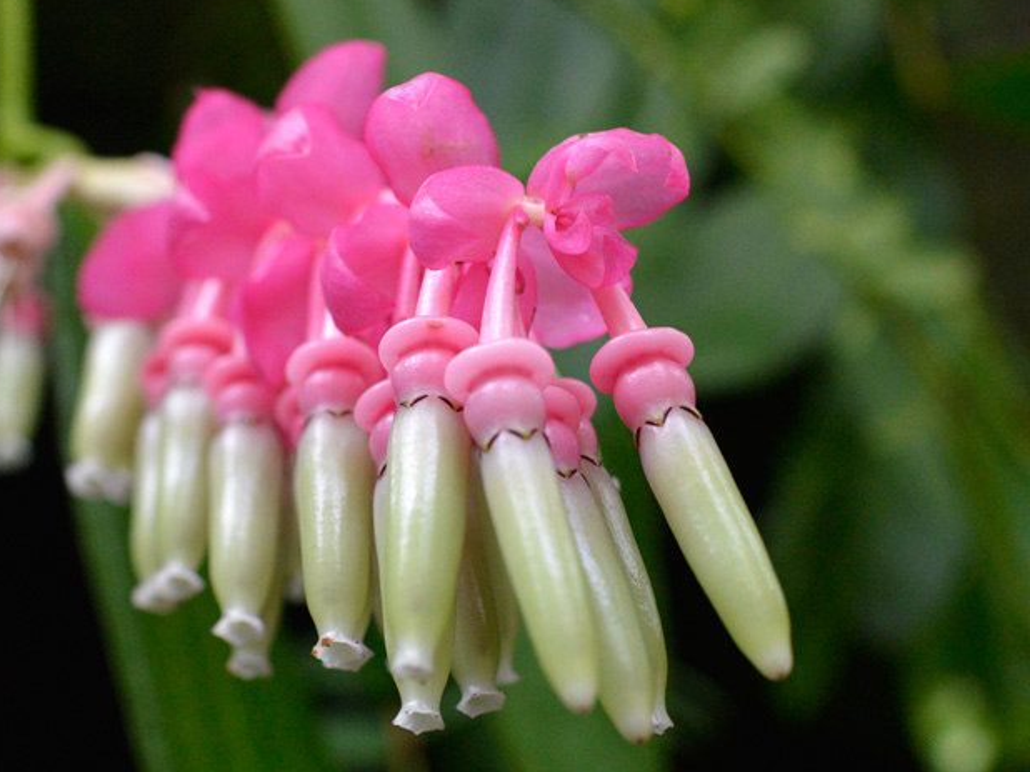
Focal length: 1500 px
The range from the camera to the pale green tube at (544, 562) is 10.7 centimetres.
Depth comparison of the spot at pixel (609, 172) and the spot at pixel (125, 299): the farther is the spot at pixel (125, 299).
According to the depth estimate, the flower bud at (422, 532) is 11.0 centimetres from the camera.
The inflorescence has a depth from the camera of 12.1 centimetres.
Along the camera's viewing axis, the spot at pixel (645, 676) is 10.9 centimetres out.
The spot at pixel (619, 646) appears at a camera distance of 10.9 centimetres.
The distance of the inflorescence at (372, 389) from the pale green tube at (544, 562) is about 2.2 centimetres.
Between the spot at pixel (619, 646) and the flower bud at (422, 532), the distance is 1.7 centimetres.
